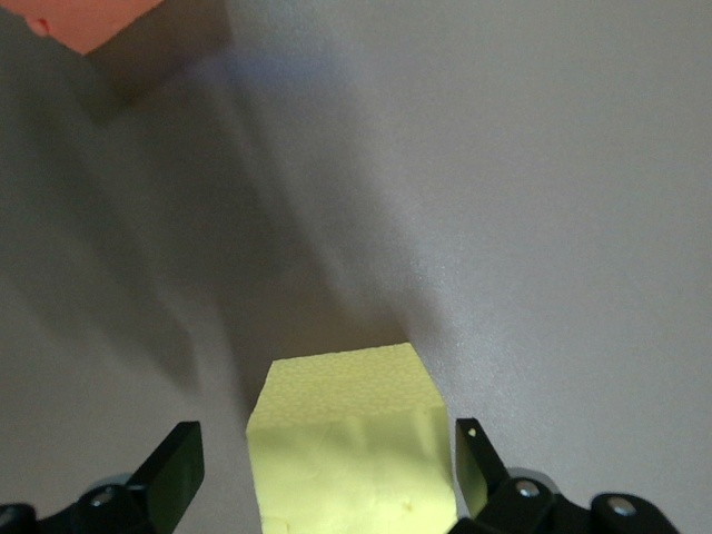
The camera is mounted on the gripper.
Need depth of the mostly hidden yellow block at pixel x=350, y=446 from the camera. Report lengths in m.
Close to 0.123 m.
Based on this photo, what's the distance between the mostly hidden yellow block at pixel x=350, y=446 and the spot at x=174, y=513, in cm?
About 5.6 cm apart.
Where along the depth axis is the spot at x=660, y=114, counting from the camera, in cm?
Somewhere near 17.4 cm.
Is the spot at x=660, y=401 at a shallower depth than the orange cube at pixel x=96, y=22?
No
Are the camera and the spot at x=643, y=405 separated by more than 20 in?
No
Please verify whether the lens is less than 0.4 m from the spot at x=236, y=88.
Yes
